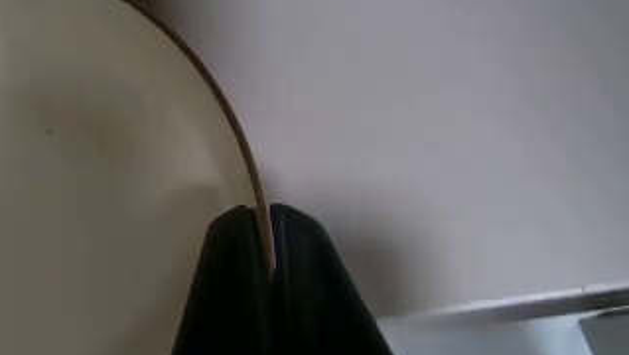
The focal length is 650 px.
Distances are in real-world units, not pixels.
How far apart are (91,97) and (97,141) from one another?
0.011 metres

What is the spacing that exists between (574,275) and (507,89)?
0.048 metres

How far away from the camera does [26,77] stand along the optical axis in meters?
0.164

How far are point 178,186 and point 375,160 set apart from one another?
5.0 centimetres

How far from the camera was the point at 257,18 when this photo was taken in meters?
0.179

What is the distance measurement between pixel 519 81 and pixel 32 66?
12.3cm

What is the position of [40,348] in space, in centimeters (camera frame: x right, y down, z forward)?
(-7.3, 4.5, 16.1)

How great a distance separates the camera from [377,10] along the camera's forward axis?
0.179 meters

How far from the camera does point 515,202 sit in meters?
0.165

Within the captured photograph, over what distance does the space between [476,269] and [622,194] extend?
37 millimetres

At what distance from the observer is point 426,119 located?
0.172 m

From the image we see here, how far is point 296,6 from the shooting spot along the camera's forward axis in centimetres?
17.9

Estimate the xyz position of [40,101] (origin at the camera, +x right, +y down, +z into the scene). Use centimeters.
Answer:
(-7.2, -2.0, 16.5)

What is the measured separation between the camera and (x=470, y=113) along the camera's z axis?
0.563ft

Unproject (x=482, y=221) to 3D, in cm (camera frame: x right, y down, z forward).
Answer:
(4.0, 1.1, 16.5)

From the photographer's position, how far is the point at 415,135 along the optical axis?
17.1cm

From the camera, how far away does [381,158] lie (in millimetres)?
170

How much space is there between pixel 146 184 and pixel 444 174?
0.074 metres
